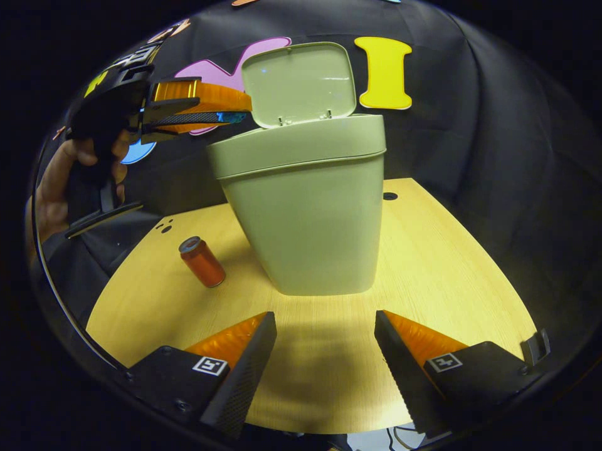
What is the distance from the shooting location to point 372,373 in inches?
7.10

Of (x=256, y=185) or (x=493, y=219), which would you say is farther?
(x=493, y=219)

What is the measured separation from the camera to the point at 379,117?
160 millimetres

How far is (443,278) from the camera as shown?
272mm

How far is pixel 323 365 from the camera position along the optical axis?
208 mm

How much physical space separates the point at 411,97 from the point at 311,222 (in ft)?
1.775

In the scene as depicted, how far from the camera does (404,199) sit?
509mm

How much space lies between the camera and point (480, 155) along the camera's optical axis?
0.444 m

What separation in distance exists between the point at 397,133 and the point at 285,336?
2.098 feet

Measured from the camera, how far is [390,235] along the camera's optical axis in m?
0.400

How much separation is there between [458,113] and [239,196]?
69.5 centimetres

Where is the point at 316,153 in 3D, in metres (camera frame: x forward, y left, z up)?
(0.175, -0.013, 0.076)

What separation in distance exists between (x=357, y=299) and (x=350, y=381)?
0.496 ft

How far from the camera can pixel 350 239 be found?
234mm

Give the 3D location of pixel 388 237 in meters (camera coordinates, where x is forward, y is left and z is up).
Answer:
(0.398, -0.185, -0.029)

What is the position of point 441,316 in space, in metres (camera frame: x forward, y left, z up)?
(0.216, -0.204, -0.154)

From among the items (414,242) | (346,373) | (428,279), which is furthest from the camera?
(414,242)

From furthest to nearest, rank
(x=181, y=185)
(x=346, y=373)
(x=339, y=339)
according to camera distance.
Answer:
(x=181, y=185) → (x=339, y=339) → (x=346, y=373)

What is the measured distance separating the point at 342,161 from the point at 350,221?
0.254 ft

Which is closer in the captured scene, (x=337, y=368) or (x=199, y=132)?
(x=337, y=368)

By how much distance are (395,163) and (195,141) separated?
64.5 cm

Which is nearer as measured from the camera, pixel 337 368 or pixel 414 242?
pixel 337 368

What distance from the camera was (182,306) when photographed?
0.350 metres
